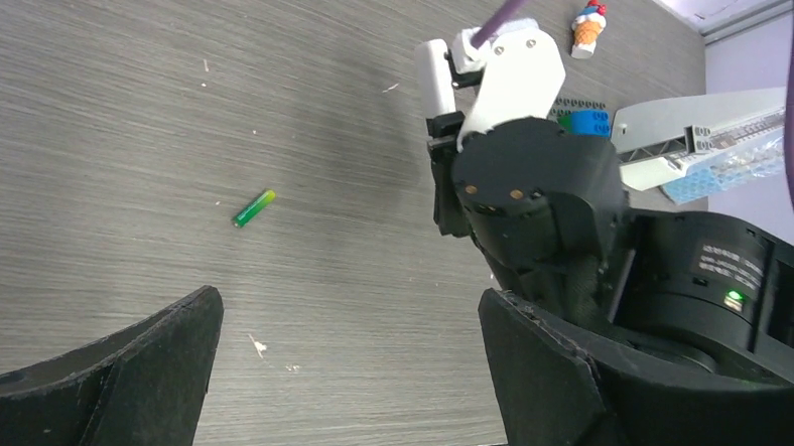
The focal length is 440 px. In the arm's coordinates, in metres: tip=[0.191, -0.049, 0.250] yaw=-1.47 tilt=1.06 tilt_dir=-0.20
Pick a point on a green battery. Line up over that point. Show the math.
Green battery: at (261, 201)
Spot straight below the gripper: (223, 293)
Offset right in the image ≈ 0.027 m
Offset up in the image ≈ 0.079 m
Image right, in the arm's axes = (cos(yaw), sin(yaw)) = (cos(-1.47), sin(-1.47)) = (0.101, -0.995)
Image up, in the arm's axes = (-sin(yaw), cos(yaw)) = (0.995, 0.101)
Move = offset right × image right + offset up × image up = 0.027 × (0.101, -0.995) + 0.079 × (0.995, 0.101) = (0.081, -0.019) m
Target = tip + move = (0.191, -0.049) + (0.081, -0.019) = (0.272, -0.068) m
Length of the move = √(0.081² + (-0.019)²) = 0.083 m
Lined up before moving (within 0.02 m)? 0.083 ≥ 0.02, so no
